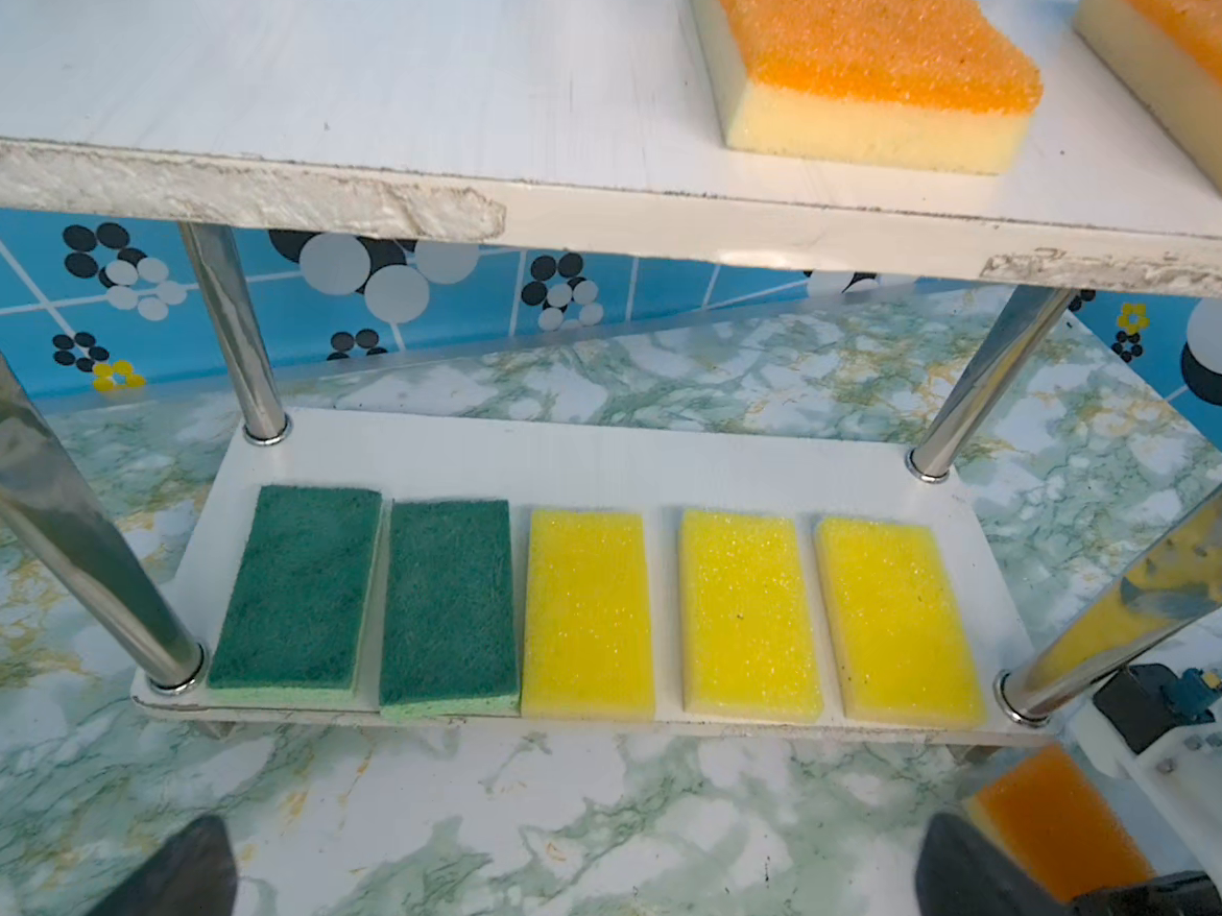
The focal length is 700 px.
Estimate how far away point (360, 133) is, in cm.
16.0
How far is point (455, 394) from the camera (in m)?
0.597
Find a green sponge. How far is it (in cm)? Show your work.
Position in the image: (448, 621)
Edge pixels: (443, 502), (450, 714)
Span in pixels = sqrt((450 - 443)^2 + (714 - 502)^2) = 212 px
Physical span ≈ 11.8 cm
Depth = focal length * physical span / span in pixels = 700 * 11.8 / 212 = 39.0 cm
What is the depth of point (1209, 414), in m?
0.687
